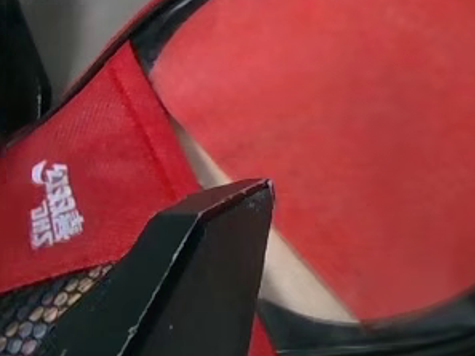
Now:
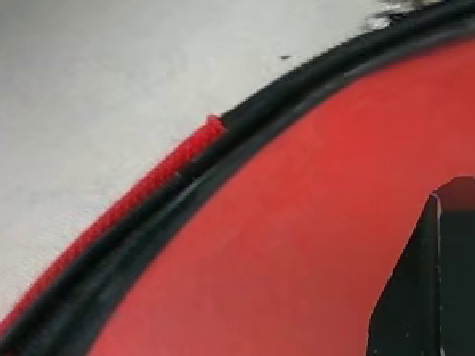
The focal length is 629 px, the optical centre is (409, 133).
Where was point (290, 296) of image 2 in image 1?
[250, 36]
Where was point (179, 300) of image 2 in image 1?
[200, 33]
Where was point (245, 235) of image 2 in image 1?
[233, 10]
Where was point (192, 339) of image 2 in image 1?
[205, 48]
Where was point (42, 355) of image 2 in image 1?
[137, 48]
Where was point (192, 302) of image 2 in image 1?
[206, 34]
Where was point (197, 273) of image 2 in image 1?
[209, 23]
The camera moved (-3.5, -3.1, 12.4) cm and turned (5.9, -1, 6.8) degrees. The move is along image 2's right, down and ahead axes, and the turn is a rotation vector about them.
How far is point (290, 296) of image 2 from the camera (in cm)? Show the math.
Same point in image 1: (250, 36)
Lens distortion: small
With the camera's turn undone = (250, 36) rotated by (-5.9, 1, -6.8) degrees = (257, 120)
Shift in y = 120 - 296 = -176 px
Pixels from centre = 120 - 133 = -13 px
Depth = (focal length * move down - pixels from centre * move ahead) / shift = (629 * (-3.1) - (-13) * 12.4) / (-176) = (-1949.9 - (-161.2)) / (-176) = -1788.7 / (-176) = 10.2 cm
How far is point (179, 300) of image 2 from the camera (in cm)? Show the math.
Same point in image 1: (200, 33)
Lens distortion: small
With the camera's turn undone = (200, 33) rotated by (-5.9, 1, -6.8) degrees = (208, 123)
Shift in y = 123 - 300 = -177 px
Pixels from centre = 123 - 133 = -10 px
Depth = (focal length * move down - pixels from centre * move ahead) / shift = (629 * (-3.1) - (-10) * 12.4) / (-177) = (-1949.9 - (-124)) / (-177) = -1825.9 / (-177) = 10.3 cm
